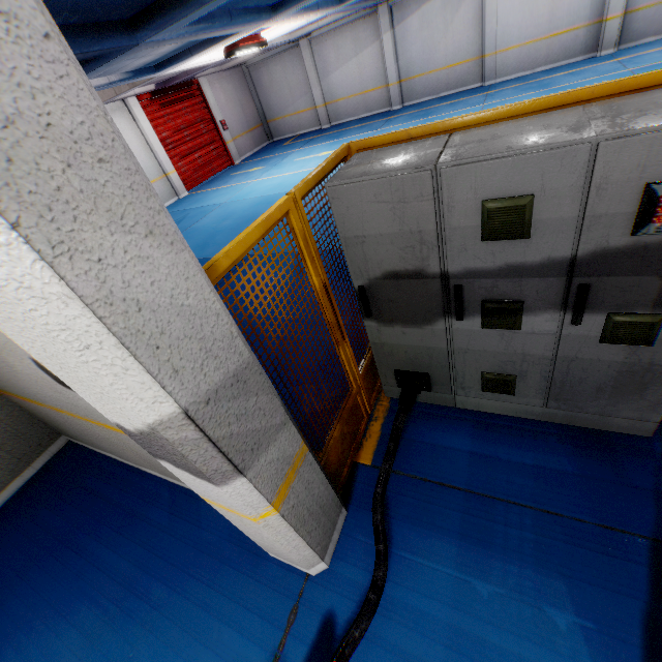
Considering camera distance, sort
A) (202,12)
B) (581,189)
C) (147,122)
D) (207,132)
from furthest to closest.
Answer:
(207,132), (147,122), (202,12), (581,189)

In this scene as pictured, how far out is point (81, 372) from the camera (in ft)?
3.71

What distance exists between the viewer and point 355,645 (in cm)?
205

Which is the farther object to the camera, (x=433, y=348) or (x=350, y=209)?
(x=433, y=348)

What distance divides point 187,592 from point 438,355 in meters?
2.73

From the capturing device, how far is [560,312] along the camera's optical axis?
2.07 meters

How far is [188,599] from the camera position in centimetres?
255

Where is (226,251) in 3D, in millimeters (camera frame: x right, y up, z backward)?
(-490, 370, -1546)

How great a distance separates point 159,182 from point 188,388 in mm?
15732

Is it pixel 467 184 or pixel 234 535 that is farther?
pixel 234 535

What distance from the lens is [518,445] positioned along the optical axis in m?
2.72

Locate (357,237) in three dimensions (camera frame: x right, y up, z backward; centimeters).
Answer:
(18, 64, -226)

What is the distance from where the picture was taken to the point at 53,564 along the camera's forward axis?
10.2 feet

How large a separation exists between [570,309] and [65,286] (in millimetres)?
2463

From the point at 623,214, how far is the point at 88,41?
6.11 metres

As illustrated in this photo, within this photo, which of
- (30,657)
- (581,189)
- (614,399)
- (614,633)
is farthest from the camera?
(30,657)

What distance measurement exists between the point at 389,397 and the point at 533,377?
1.36 meters

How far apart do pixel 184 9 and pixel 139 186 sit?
5242 mm

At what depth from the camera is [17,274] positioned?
853 mm

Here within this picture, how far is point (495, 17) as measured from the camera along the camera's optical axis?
42.4 feet

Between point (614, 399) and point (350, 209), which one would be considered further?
point (614, 399)

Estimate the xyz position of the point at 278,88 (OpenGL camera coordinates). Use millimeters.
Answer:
(-2823, 13110, -17891)

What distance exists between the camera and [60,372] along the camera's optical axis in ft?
4.07
